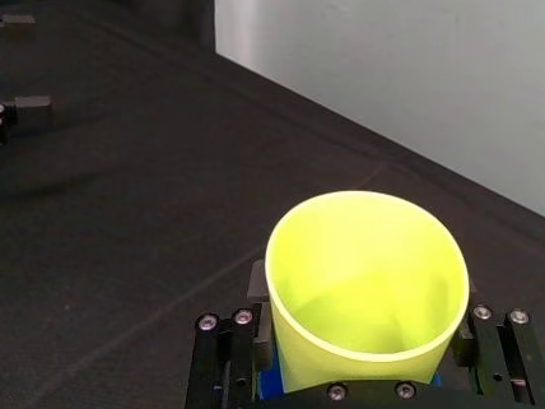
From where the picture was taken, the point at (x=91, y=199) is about 37.9 centimetres away.
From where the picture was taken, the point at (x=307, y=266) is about 18.0 centimetres away.
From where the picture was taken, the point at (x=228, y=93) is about 52.5 centimetres away.
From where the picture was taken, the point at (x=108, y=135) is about 45.0 centimetres away.
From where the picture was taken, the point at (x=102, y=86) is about 52.8 centimetres away.
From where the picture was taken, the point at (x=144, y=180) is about 40.0 centimetres away.
